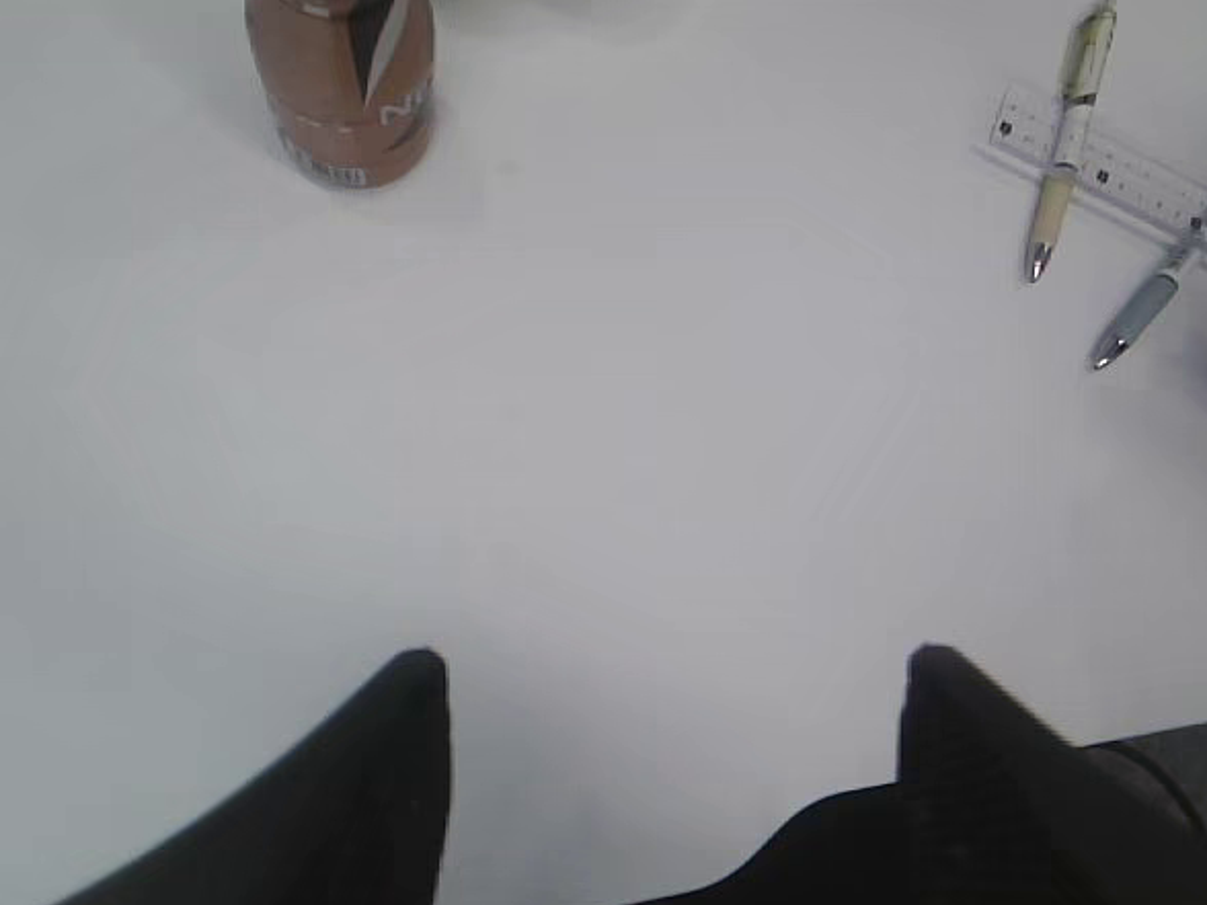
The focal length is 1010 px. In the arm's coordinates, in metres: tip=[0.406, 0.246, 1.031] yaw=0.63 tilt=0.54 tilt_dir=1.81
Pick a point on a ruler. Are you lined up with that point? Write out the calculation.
Ruler: pixel (1138, 185)
Going straight down, the gripper lands at: (506, 625)
Gap right in the image ~ 0.287 m
Gap up in the image ~ 0.202 m
Image right, in the arm's axes = (cos(yaw), sin(yaw)) = (cos(0.63), sin(0.63)) = (0.808, 0.589)
Image up, in the arm's axes = (-sin(yaw), cos(yaw)) = (-0.589, 0.808)
Move = gap right * image right + gap up * image up = 0.287 * (0.808, 0.589) + 0.202 * (-0.589, 0.808) = (0.113, 0.332) m
New position = tip + move = (0.406, 0.246) + (0.113, 0.332) = (0.519, 0.578) m
Length of the move = sqrt(0.113**2 + 0.332**2) = 0.351 m
Lined up (within 0.02 m)? 0.351 >= 0.02, so no
